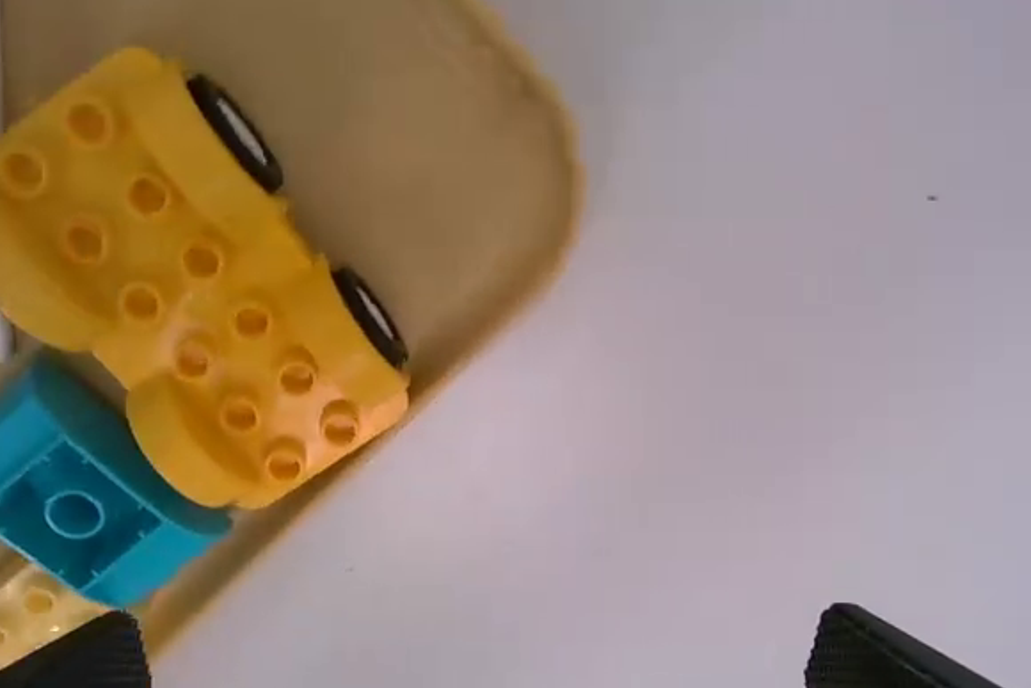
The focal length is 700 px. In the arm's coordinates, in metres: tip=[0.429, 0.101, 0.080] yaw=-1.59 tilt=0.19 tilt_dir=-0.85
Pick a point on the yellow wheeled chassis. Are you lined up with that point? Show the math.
Yellow wheeled chassis: at (180, 287)
Where the gripper would land: (427, 407)
Gap right in the picture ~ -0.054 m
Gap up in the picture ~ 0.038 m
Picture right, in the arm's axes = (cos(yaw), sin(yaw)) = (cos(-1.59), sin(-1.59)) = (-0.019, -1.000)
Picture up, in the arm's axes = (-sin(yaw), cos(yaw)) = (1.000, -0.019)
Move = gap right * picture right + gap up * picture up = -0.054 * (-0.019, -1.000) + 0.038 * (1.000, -0.019) = (0.039, 0.053) m
Target = tip + move = (0.429, 0.101) + (0.039, 0.053) = (0.468, 0.154) m
Length of the move = sqrt(0.039**2 + 0.053**2) = 0.066 m
Lined up (within 0.02 m)? 0.066 >= 0.02, so no
